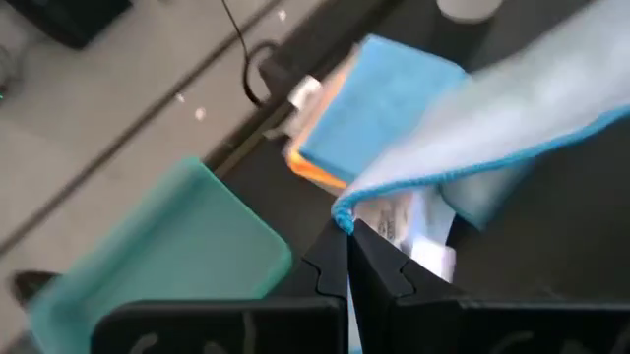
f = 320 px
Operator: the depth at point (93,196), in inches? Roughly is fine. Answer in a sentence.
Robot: Looking through the camera, point (93,196) is about 61 in away.
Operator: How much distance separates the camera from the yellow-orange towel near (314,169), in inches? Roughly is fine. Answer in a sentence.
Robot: In camera coordinates, the yellow-orange towel near (314,169) has a depth of 15 in.
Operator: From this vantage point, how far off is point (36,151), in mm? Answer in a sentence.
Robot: Point (36,151) lies at roughly 1723 mm from the camera.
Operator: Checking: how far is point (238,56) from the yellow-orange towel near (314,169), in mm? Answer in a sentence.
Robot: The distance of point (238,56) from the yellow-orange towel near (314,169) is about 1546 mm.
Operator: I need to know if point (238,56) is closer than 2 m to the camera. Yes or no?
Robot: Yes.
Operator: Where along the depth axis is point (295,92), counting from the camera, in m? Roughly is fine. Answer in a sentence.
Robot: The depth of point (295,92) is 0.47 m.
